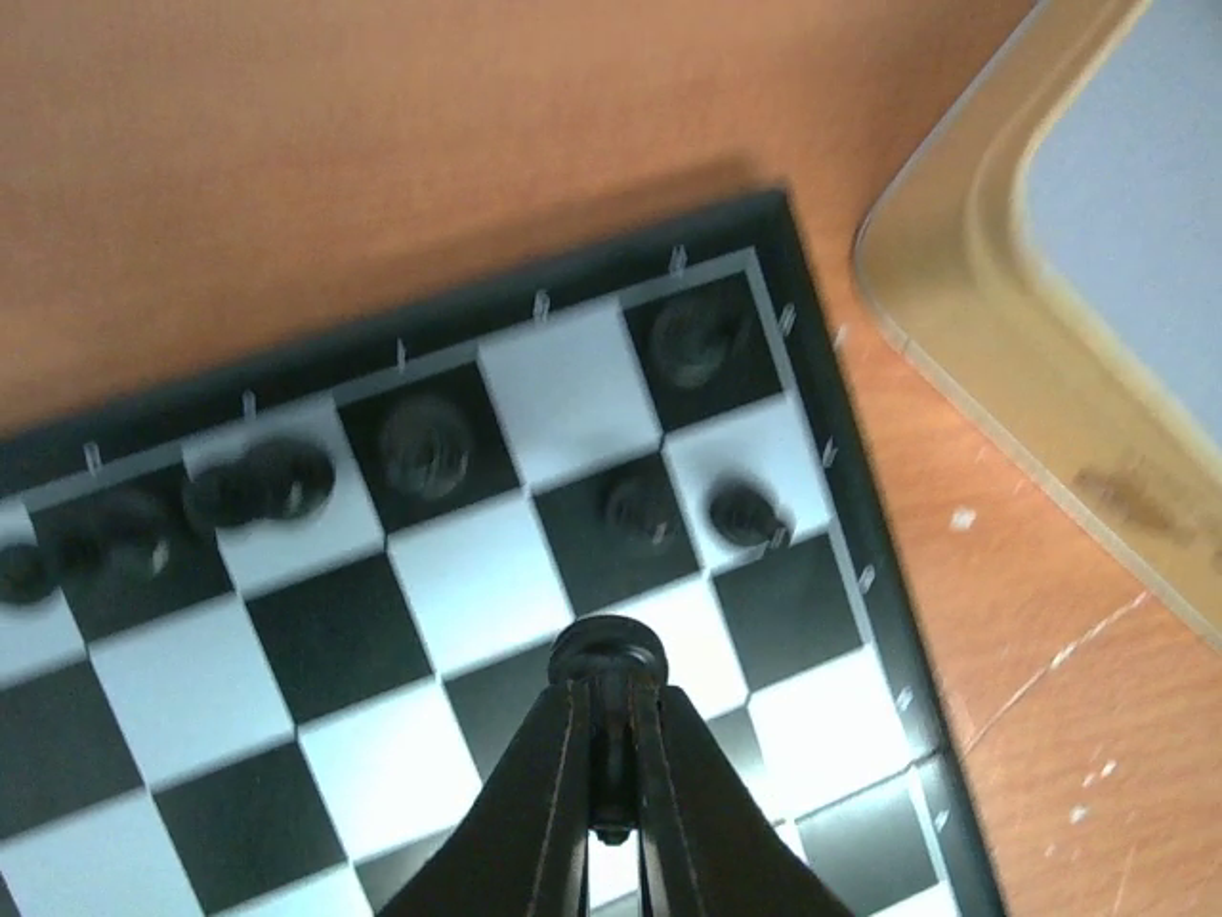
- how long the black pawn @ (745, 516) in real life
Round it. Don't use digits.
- two centimetres
